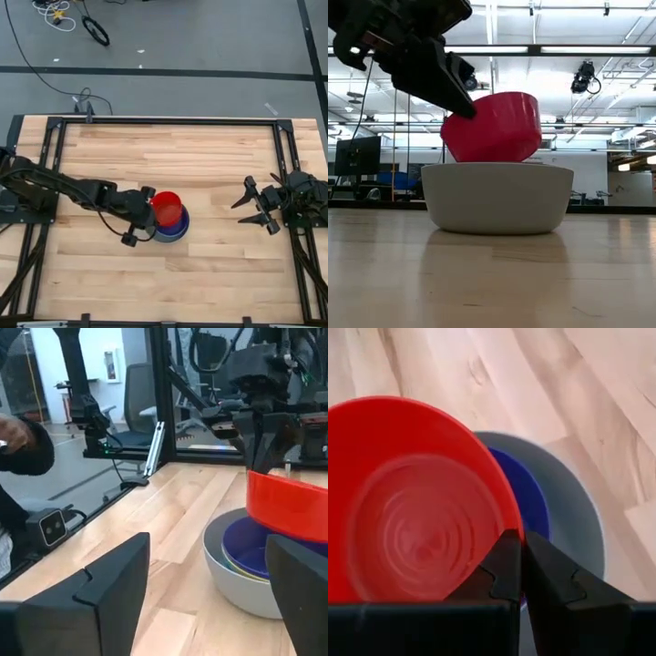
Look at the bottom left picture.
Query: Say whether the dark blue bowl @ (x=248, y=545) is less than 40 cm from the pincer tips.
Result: Yes.
